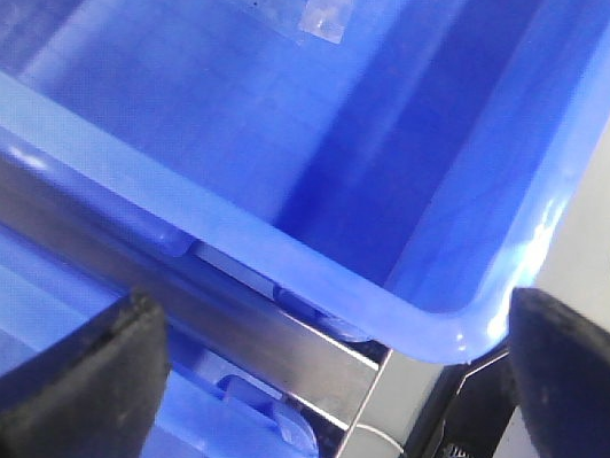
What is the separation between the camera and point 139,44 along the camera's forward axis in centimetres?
36.2

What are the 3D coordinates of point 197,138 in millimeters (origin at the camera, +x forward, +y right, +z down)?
(357, -68, -57)

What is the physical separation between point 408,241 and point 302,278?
0.18 meters

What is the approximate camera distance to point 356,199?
359 millimetres

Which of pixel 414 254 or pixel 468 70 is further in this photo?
pixel 468 70

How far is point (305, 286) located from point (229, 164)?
192 mm

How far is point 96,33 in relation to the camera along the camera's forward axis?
0.36 meters

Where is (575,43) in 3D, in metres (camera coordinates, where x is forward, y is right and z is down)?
(0.242, 0.120, -0.082)

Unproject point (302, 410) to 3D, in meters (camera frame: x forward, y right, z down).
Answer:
(0.318, -0.001, 0.100)

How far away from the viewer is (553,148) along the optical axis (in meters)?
0.20

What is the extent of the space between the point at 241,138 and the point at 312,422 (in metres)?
0.18

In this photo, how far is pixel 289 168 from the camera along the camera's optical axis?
1.184 ft

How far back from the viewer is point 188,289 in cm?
33.1

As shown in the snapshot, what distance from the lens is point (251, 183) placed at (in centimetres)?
35.7

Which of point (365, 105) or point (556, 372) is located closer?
point (556, 372)

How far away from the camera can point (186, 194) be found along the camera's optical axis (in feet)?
0.61

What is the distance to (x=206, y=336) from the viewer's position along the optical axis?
1.068ft

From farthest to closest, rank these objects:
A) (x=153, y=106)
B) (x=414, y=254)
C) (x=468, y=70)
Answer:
(x=468, y=70), (x=153, y=106), (x=414, y=254)

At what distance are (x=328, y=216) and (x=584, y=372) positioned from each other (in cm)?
27.5

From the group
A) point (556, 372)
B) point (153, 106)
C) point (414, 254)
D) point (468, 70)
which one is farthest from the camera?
point (468, 70)

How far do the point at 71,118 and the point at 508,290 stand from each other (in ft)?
0.50

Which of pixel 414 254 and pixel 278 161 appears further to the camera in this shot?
pixel 278 161

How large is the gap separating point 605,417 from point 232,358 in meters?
0.26
